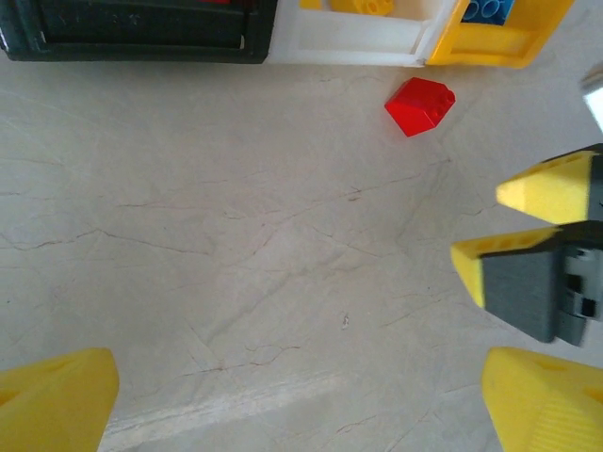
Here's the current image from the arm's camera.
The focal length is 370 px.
### What's the left-right and up-down distance between where the gripper is pointing and the red lego near column 421, row 101?
Approximately 3.5 inches right and 1.5 inches up.

